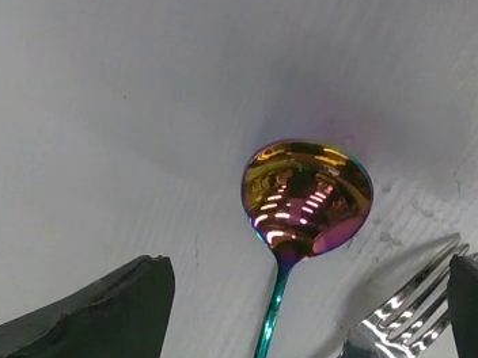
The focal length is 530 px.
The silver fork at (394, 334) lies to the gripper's right.
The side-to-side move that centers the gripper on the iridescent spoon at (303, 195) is 0.1 cm to the left.
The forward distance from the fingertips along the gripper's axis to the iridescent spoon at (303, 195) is 1.2 cm.
